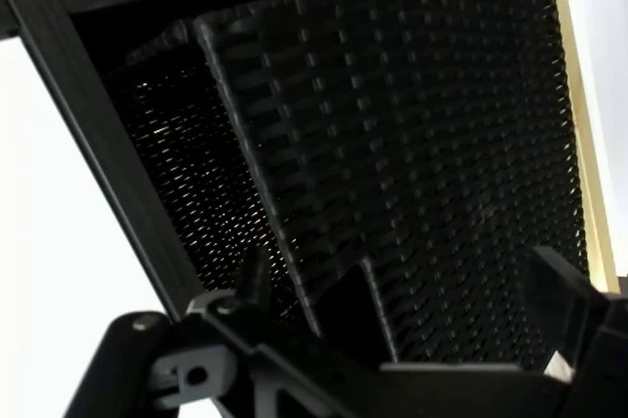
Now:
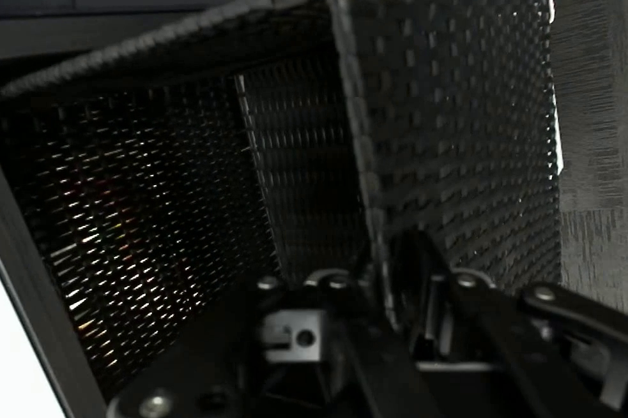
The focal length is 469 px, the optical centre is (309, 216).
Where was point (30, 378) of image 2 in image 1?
hidden
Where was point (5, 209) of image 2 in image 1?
[136, 180]
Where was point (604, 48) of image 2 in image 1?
out of view
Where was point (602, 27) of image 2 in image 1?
out of view
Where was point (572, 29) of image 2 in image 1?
out of view
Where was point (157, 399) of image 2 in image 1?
on the gripper
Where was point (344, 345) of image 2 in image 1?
on the gripper
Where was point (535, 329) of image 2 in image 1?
on the gripper
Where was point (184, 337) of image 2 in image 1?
on the gripper
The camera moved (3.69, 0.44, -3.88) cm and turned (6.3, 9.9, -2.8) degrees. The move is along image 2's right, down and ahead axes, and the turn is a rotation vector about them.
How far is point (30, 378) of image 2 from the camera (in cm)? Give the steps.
Same point in image 1: hidden, so can't triangulate
Estimated depth ≈ 21.9 cm
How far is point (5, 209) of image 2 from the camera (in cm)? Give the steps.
Same point in image 1: (136, 180)
Lens distortion: small
Corrected for the turn = (136, 180) rotated by (-6.3, -9.9, 2.8) degrees = (38, 220)
Parallax in x = 38 - 5 = 33 px
Pixels from centre = 38 - 309 = -271 px
Depth = (focal length · move right - pixels from centre · move ahead) / parallax = (469 · 3.69 - (-271) · (-3.88)) / 33 = (1730.61 - 1051.48) / 33 = 679.13 / 33 = 20.6 cm
